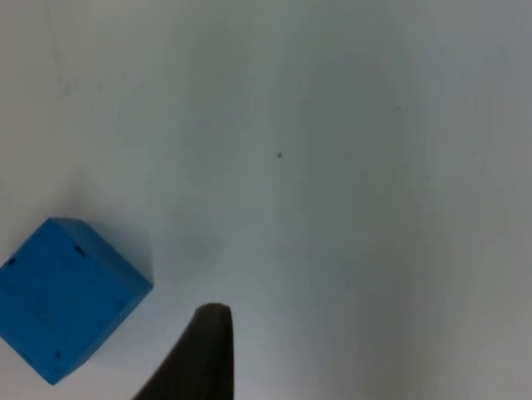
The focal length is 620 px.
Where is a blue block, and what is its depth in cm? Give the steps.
Pixel: (61, 295)
Opposite edges: (12, 347), (109, 244)
Size in the image = sqrt((109 - 12)**2 + (347 - 244)**2) = 141 px
Actual size ~ 6.2 cm
Distance = focal length * actual size / size in the image = 620 * 6.2 / 141 = 27.3 cm
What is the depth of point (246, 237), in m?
0.308
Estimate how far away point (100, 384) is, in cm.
30.1
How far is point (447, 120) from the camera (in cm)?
31.2
